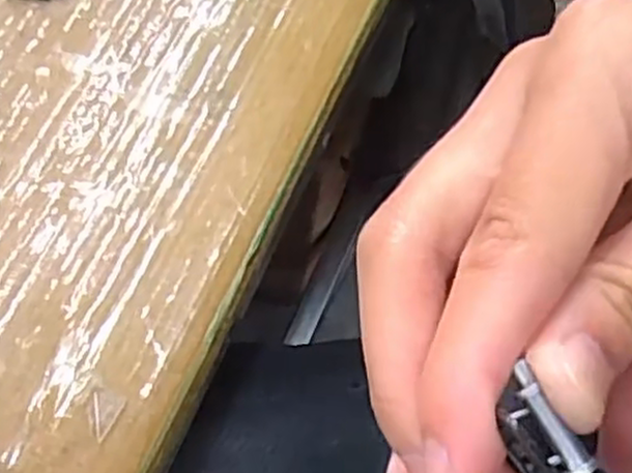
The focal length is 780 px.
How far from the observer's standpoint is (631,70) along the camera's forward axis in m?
0.13

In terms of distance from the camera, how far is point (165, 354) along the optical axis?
0.687 ft

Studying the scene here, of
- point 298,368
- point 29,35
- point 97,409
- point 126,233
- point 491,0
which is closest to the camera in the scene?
point 97,409

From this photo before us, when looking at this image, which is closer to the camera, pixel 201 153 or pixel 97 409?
pixel 97 409

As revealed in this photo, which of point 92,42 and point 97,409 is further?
point 92,42

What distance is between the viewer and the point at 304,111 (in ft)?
0.82

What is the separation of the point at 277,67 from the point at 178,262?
7.5cm

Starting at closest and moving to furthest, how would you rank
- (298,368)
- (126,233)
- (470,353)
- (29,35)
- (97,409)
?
(470,353) → (97,409) → (126,233) → (29,35) → (298,368)

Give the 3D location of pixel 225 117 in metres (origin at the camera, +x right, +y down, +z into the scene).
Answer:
(-0.028, -0.037, 0.245)

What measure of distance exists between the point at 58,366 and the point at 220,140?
0.08 metres

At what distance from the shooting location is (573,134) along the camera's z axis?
0.12 metres

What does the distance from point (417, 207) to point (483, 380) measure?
3.4 cm

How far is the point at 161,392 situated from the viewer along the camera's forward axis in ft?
0.67

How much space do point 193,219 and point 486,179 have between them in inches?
4.34

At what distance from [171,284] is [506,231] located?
0.392 feet

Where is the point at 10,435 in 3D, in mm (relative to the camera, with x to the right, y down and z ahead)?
(-79, 51, 194)

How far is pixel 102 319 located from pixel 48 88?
0.08 m

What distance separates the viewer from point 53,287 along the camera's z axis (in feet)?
0.69

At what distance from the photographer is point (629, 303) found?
12.3cm

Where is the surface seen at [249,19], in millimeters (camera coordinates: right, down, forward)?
(-22, -72, 261)

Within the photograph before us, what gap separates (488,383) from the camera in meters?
0.12

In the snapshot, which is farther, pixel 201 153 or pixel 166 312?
pixel 201 153

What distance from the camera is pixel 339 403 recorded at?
0.38m
